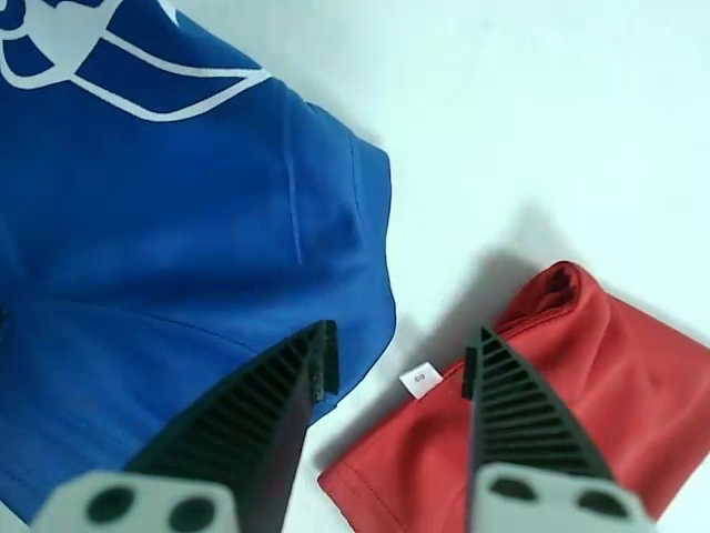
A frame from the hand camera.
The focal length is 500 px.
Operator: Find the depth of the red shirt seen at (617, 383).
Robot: 21.2 cm.
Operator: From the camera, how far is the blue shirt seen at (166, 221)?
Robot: 19.1 cm.
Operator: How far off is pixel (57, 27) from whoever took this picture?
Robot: 18.2 cm.
